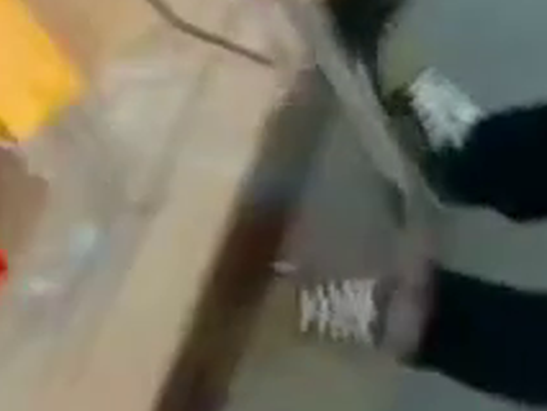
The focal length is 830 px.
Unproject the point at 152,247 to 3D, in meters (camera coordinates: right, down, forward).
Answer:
(-0.034, 0.012, 0.231)

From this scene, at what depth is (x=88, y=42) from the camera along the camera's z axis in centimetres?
21.6

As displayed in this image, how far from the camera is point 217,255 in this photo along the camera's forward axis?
0.795 ft

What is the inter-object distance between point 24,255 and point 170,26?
7.3cm

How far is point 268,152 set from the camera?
0.809ft

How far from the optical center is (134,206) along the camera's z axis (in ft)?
0.74

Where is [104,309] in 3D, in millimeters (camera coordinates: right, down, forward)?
(-47, 29, 226)

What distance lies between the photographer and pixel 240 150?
24.1 cm

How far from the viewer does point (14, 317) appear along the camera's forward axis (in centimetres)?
21.4

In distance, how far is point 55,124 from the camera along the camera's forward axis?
0.21 m

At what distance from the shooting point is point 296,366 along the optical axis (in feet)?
0.86

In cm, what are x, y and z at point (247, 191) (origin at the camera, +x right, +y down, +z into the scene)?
(-0.8, -0.4, 24.5)

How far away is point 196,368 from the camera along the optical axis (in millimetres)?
243
